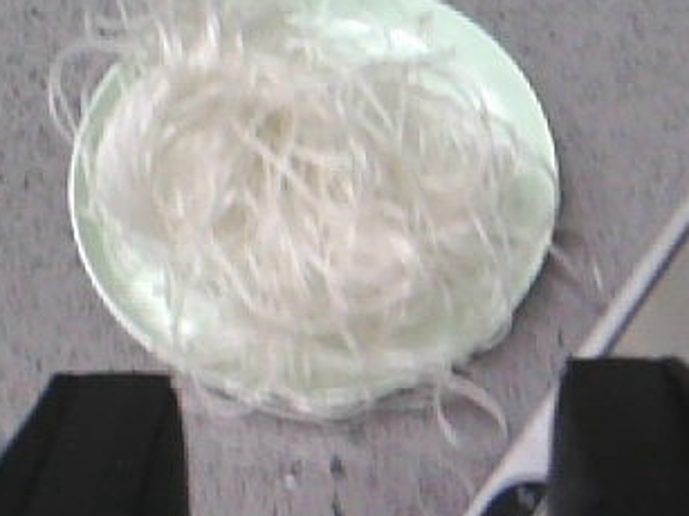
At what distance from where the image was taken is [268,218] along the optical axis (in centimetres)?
36.7

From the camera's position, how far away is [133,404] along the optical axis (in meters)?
0.105

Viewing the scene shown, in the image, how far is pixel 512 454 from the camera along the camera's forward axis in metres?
0.374

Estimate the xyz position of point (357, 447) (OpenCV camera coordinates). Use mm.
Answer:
(5, 66, 396)

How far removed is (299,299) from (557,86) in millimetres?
161

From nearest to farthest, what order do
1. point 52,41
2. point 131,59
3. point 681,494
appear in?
point 681,494
point 131,59
point 52,41

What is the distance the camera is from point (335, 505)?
1.274 ft

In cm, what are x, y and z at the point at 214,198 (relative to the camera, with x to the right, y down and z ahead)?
(-4.4, -2.0, 37.2)

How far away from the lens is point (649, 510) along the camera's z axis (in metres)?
0.093

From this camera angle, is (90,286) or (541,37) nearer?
(90,286)

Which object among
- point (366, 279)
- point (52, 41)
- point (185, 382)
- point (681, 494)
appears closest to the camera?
point (681, 494)

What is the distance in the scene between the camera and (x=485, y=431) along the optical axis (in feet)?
1.305

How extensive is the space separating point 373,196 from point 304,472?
3.98 inches

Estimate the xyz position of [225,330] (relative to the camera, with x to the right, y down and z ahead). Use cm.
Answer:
(-4.0, 2.4, 37.7)

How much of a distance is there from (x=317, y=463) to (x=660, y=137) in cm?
18.9

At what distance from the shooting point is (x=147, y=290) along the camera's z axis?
397mm

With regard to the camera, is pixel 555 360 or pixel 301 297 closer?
pixel 301 297

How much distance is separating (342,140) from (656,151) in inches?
5.88

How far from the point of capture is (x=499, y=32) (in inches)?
18.29

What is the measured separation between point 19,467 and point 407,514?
303 mm

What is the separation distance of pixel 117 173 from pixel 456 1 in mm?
176

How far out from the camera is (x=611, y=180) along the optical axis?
0.437m

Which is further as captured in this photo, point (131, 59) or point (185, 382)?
point (131, 59)
